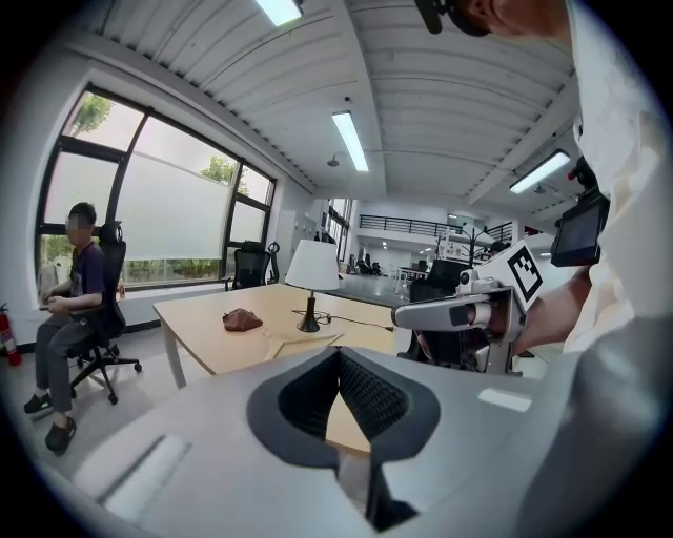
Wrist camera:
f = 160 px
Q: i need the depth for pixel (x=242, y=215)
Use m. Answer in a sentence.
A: The estimated depth of pixel (x=242, y=215) from the camera is 2.597 m.
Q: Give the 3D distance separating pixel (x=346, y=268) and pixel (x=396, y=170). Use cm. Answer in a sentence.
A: Pixel (x=346, y=268) and pixel (x=396, y=170) sit about 281.8 cm from each other.
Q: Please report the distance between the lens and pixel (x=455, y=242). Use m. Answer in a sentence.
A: The estimated depth of pixel (x=455, y=242) from the camera is 2.628 m.
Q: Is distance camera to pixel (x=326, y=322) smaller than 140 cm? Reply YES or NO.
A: YES.
